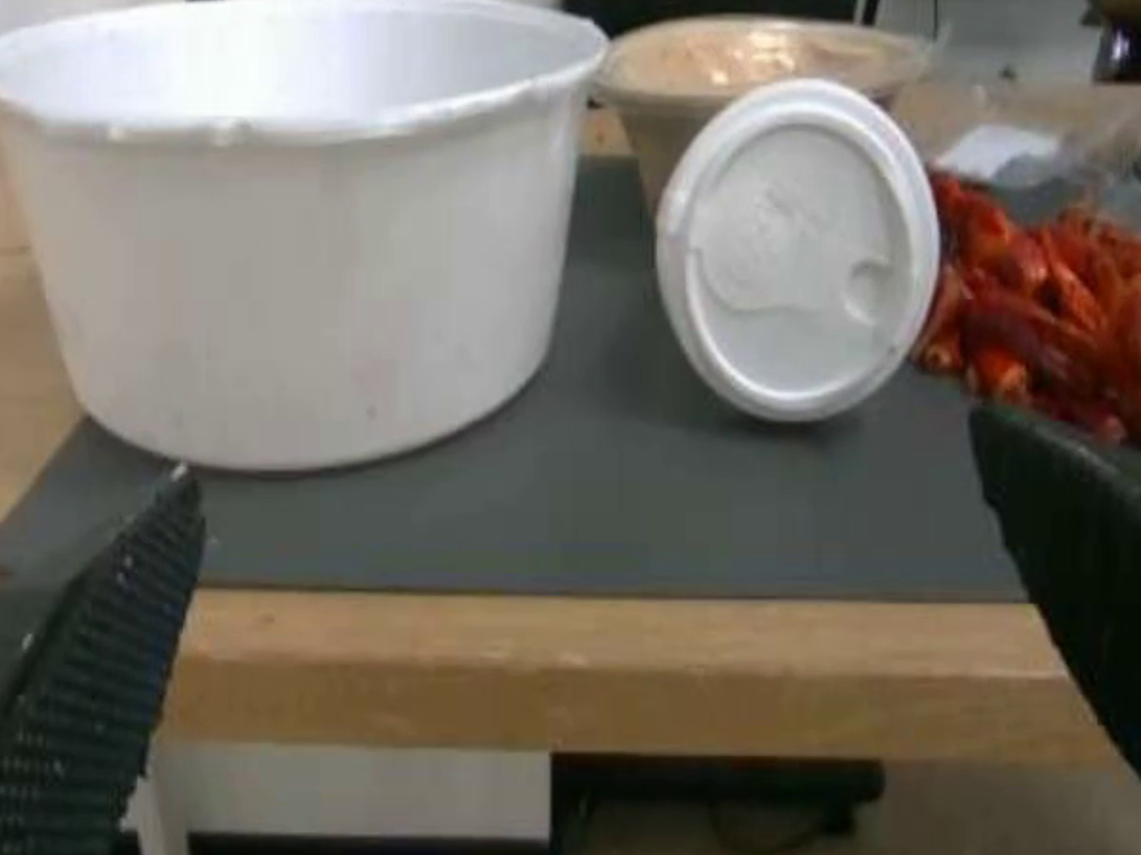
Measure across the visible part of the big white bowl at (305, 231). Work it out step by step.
True size ≈ 18.3 cm
Edge pixels: (35, 257), (572, 206)
Size in the image = √((572 - 35)² + (257 - 206)²) = 539 px
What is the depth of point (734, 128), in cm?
30.7
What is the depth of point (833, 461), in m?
0.316
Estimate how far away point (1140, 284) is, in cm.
31.9
